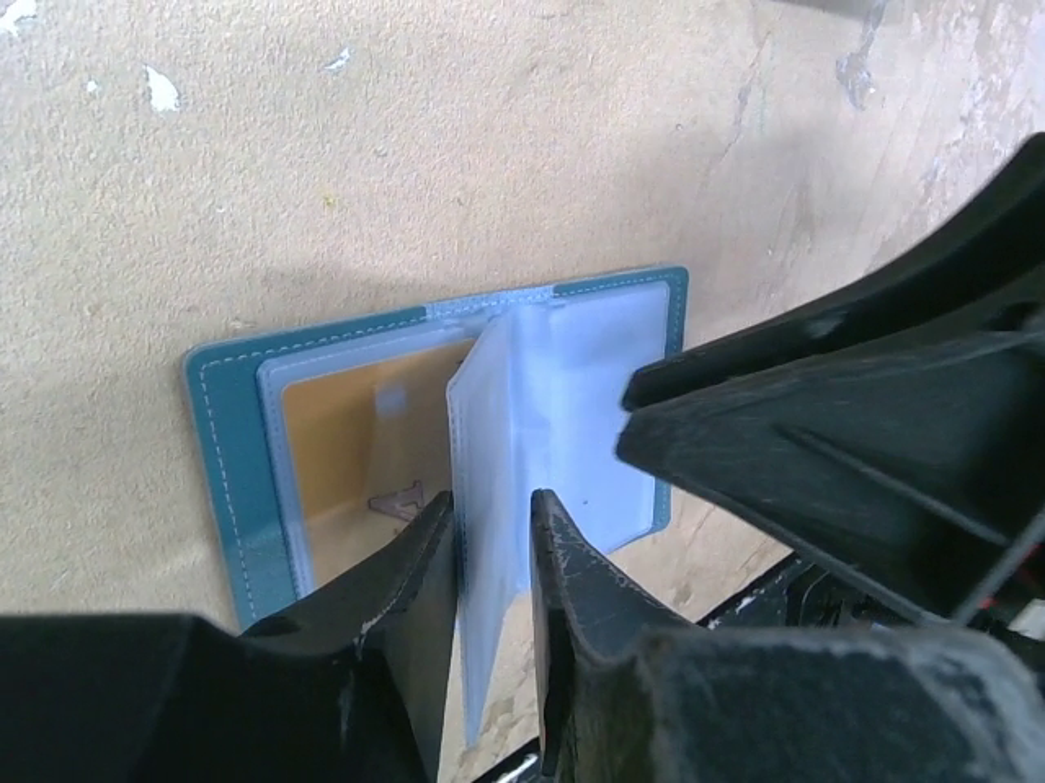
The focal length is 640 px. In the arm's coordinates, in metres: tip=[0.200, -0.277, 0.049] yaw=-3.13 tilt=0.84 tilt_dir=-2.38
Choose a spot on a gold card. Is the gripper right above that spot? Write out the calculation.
Gold card: at (368, 428)
Spot straight below the gripper: (423, 461)
Gap right in the picture ≈ -0.016 m
Gap up in the picture ≈ 0.013 m
Picture right, in the arm's axes = (cos(yaw), sin(yaw)) = (cos(-3.13), sin(-3.13)) = (-1.000, -0.012)
Picture up, in the arm's axes = (-sin(yaw), cos(yaw)) = (0.012, -1.000)
Move = gap right × picture right + gap up × picture up = -0.016 × (-1.000, -0.012) + 0.013 × (0.012, -1.000) = (0.016, -0.013) m
Goal = tip + move = (0.200, -0.277) + (0.016, -0.013) = (0.216, -0.290) m
Distance to move = √(0.016² + (-0.013)²) = 0.021 m
Lined up (within 0.02 m)? 0.021 ≥ 0.02, so no
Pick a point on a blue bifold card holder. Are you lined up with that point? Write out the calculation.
Blue bifold card holder: at (335, 428)
Spot straight below the gripper: (423, 461)
Gap right in the picture ≈ -0.024 m
Gap up in the picture ≈ 0.015 m
Picture right, in the arm's axes = (cos(yaw), sin(yaw)) = (cos(-3.13), sin(-3.13)) = (-1.000, -0.012)
Picture up, in the arm's axes = (-sin(yaw), cos(yaw)) = (0.012, -1.000)
Move = gap right × picture right + gap up × picture up = -0.024 × (-1.000, -0.012) + 0.015 × (0.012, -1.000) = (0.024, -0.015) m
Goal = tip + move = (0.200, -0.277) + (0.024, -0.015) = (0.224, -0.292) m
Distance to move = √(0.024² + (-0.015)²) = 0.028 m
Lined up (within 0.02 m)? 0.028 ≥ 0.02, so no
